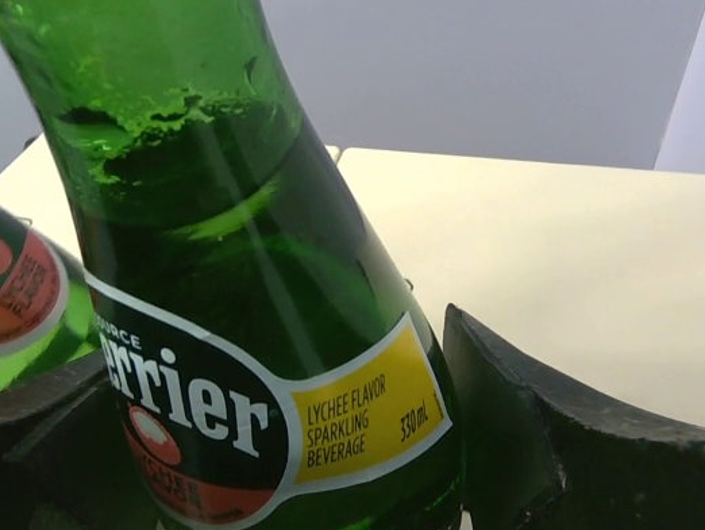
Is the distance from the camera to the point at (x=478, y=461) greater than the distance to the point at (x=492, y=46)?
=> no
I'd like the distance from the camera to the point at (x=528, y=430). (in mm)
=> 81
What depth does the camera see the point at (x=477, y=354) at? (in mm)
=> 111
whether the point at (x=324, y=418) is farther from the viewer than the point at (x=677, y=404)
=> no
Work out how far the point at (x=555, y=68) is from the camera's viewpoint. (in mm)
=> 414
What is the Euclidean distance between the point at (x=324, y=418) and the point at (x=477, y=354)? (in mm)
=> 44
